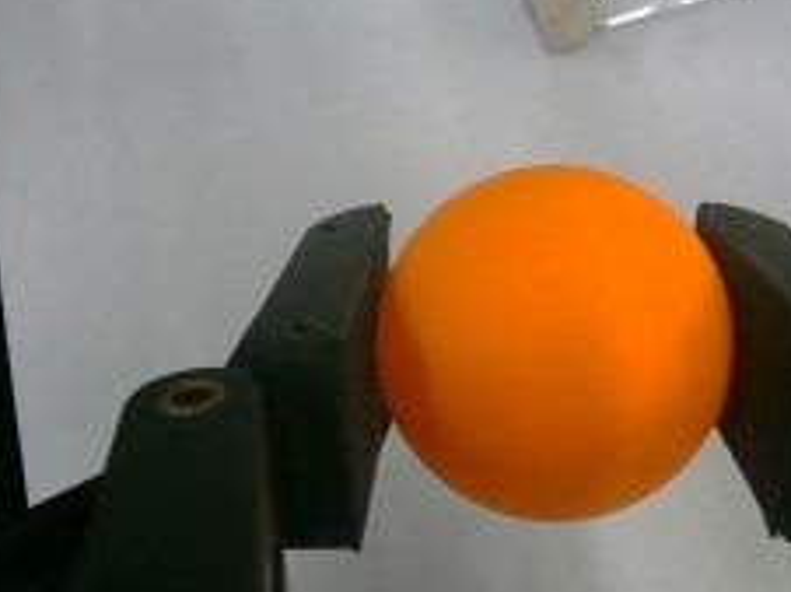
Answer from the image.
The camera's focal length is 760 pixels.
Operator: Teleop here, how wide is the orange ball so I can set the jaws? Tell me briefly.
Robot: Looks like 4.2 cm.
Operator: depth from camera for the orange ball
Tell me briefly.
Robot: 8.4 cm, roughly.
